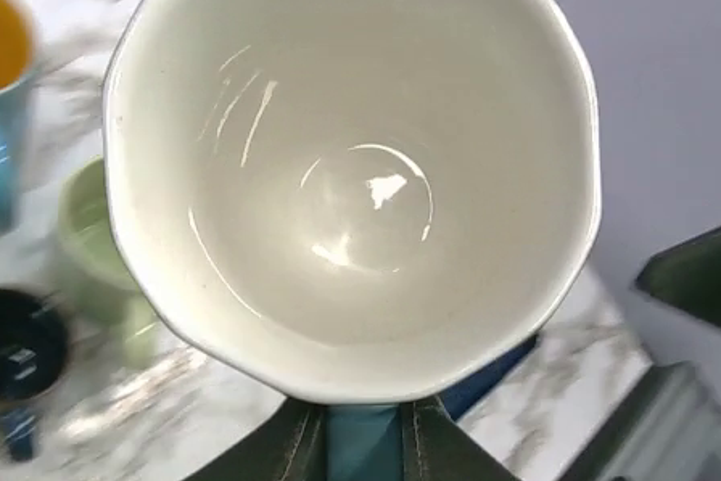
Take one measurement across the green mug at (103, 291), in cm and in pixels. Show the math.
Physical size ≈ 10.7 cm
Edges: (66, 184), (130, 367)
Size in pixels = √((130 − 66)² + (367 − 184)²) = 194 px
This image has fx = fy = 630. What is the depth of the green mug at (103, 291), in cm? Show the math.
Depth = focal length × physical size / size in pixels = 630 × 10.7 / 194 = 34.7 cm
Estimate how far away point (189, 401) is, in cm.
42.6
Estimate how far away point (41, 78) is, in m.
0.445
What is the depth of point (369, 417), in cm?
10.9
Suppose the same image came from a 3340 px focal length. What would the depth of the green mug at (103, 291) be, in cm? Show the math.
Depth = focal length × physical size / size in pixels = 3340 × 10.7 / 194 = 184.2 cm
